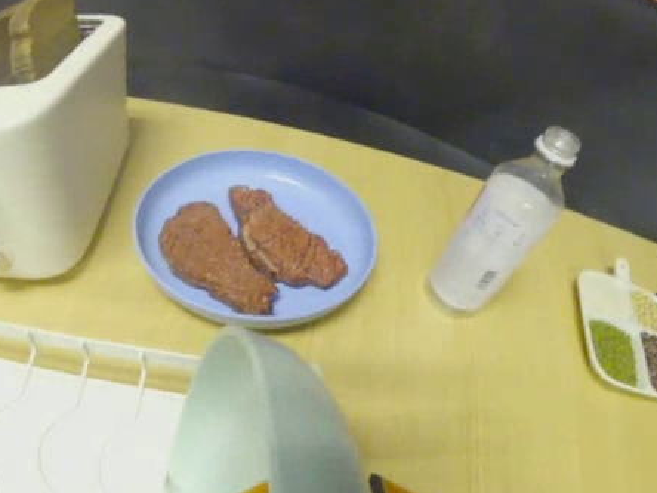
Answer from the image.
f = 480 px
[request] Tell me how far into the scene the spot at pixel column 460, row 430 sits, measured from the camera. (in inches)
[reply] 13.1 inches
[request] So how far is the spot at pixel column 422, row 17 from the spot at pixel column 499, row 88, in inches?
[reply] 5.9 inches
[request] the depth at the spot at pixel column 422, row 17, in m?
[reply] 0.542 meters
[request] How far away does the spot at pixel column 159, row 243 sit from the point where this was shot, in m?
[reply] 0.386 meters
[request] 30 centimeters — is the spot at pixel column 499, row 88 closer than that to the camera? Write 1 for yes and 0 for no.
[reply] 0
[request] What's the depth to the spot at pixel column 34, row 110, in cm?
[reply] 25.9 centimeters
